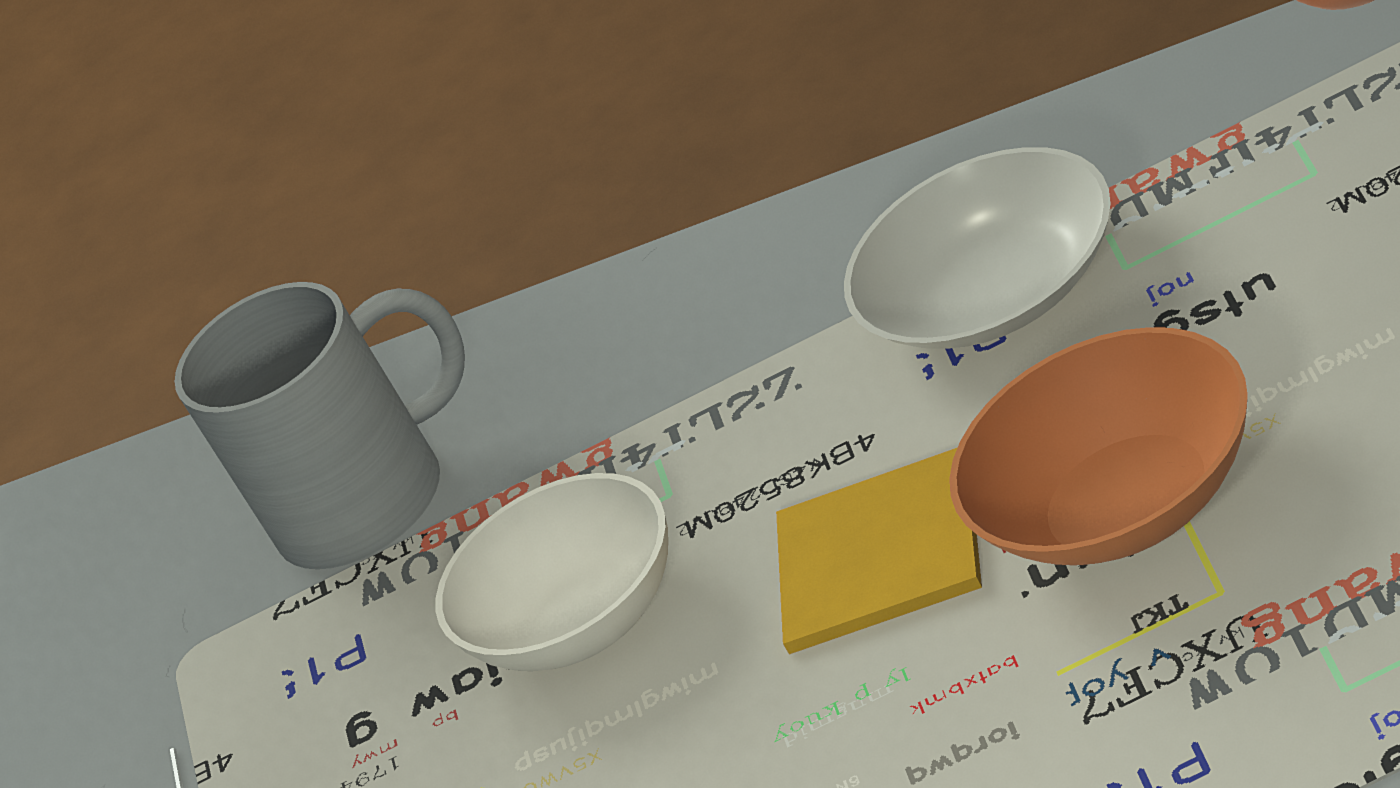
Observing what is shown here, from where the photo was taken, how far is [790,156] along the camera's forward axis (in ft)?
11.663

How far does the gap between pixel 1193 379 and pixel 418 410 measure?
0.369m

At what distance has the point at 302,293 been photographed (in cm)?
219.0

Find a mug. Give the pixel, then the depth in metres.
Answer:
[318, 417], 2.148 metres

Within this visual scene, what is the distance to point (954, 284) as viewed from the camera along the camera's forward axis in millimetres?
2148

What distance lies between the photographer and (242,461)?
2.162 metres

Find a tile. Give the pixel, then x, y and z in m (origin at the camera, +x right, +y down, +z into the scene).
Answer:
(873, 553), at (0.068, 0.063, 2.035)

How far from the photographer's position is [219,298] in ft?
12.222

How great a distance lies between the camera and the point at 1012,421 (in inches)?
79.86

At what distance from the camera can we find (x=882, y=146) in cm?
351.7

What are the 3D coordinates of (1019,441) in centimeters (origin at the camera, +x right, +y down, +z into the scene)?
(12.5, 1.9, 202.7)

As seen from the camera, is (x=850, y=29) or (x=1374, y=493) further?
(x=850, y=29)

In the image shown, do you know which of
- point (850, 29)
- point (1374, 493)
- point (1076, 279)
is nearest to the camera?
point (1374, 493)

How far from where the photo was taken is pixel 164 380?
12.059 ft

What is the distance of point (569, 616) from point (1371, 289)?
1.136 feet

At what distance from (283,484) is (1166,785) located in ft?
1.507

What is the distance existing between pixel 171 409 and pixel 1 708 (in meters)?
1.433

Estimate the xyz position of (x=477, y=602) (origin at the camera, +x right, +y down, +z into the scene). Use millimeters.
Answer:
(-90, 84, 2101)

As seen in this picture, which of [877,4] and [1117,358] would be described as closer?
[1117,358]
